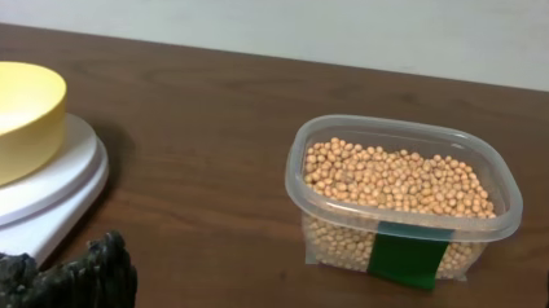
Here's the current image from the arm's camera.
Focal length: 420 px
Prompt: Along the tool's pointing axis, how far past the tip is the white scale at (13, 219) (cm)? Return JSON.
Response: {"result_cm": 15}

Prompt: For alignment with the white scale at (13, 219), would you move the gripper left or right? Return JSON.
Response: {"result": "left"}

